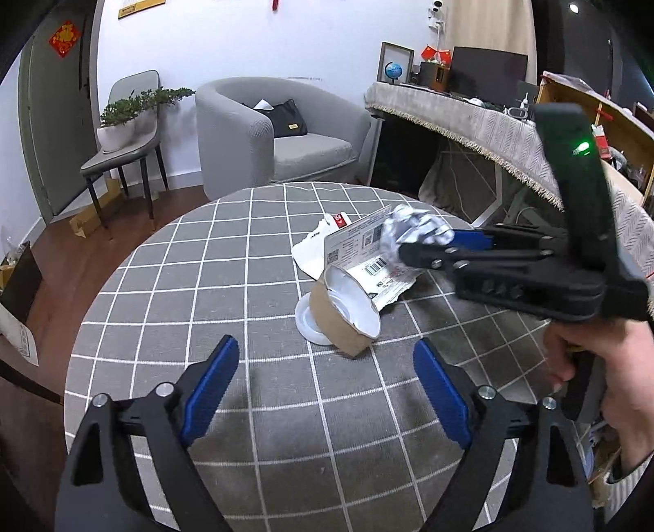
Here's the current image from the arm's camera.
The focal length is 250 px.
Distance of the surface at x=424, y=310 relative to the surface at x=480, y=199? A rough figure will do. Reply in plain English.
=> Roughly 132 cm in a straight line.
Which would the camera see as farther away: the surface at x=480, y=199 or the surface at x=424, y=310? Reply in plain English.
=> The surface at x=480, y=199, I'd say.
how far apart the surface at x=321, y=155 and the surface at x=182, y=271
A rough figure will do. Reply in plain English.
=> approx 90 cm
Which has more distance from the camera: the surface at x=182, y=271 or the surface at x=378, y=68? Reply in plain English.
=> It's the surface at x=378, y=68.
